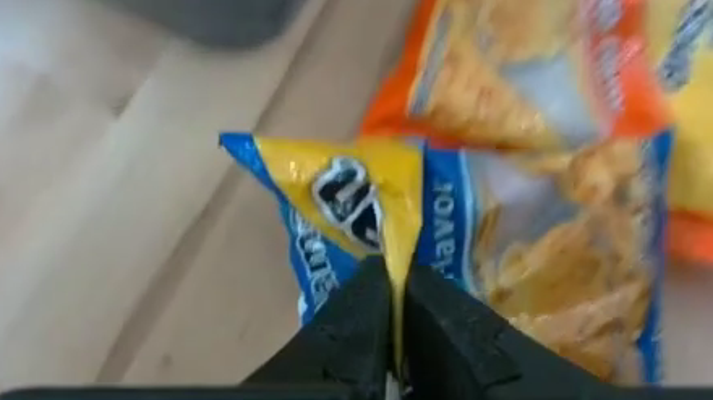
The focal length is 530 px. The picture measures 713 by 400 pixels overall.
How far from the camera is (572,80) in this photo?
0.15 meters

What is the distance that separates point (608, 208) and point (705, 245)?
41 millimetres

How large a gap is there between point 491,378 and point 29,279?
0.13 m

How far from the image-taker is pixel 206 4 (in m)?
0.17

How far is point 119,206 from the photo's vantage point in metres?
0.15

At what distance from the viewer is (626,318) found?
0.392 ft

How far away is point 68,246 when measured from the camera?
0.15 metres

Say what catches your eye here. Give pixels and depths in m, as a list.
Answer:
- blue-and-yellow packet (472, 255): 0.117 m

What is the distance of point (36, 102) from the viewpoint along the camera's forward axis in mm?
156

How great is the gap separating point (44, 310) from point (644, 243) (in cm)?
15.5

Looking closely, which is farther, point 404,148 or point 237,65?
point 237,65

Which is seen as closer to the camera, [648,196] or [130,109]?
[648,196]

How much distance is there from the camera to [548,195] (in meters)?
0.12

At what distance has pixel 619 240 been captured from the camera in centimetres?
12.2

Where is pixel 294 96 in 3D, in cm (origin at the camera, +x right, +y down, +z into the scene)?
(-1.9, -3.2, 16.2)

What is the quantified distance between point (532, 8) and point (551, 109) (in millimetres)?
31

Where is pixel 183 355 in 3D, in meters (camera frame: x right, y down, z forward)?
(-0.047, 0.042, 0.141)

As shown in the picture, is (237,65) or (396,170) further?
(237,65)
